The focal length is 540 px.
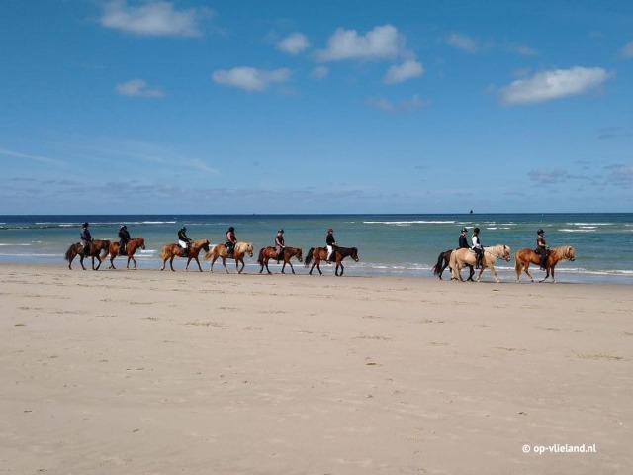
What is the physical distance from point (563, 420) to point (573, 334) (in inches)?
187

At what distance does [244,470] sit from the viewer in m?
4.27

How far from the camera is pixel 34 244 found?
4538cm

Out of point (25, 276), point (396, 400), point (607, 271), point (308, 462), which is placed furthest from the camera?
point (607, 271)

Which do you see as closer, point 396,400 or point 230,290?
point 396,400

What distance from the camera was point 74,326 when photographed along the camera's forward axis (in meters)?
9.59

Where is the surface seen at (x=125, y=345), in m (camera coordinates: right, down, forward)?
(-2.86, 1.62, 8.13)

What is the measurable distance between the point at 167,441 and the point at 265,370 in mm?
2288

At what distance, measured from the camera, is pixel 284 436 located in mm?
4902

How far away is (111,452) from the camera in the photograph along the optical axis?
14.9 feet

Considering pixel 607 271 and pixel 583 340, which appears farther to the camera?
pixel 607 271

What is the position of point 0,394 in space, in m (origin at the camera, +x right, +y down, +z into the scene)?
(-3.42, 1.70, 5.89)

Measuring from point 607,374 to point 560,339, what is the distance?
2.18 metres

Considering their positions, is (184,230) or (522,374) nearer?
(522,374)

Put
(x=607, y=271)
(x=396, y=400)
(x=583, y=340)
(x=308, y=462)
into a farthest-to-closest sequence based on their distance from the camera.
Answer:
1. (x=607, y=271)
2. (x=583, y=340)
3. (x=396, y=400)
4. (x=308, y=462)

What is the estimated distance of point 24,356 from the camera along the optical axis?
7402 millimetres

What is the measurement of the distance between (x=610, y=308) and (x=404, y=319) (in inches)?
223

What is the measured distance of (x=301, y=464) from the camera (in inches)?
173

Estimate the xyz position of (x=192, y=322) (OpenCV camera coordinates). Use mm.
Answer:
(-2340, 1594, 10250)

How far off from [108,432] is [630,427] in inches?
192

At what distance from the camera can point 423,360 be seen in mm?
7555

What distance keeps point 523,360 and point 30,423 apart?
614 cm

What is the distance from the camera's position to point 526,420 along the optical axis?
5.33 m
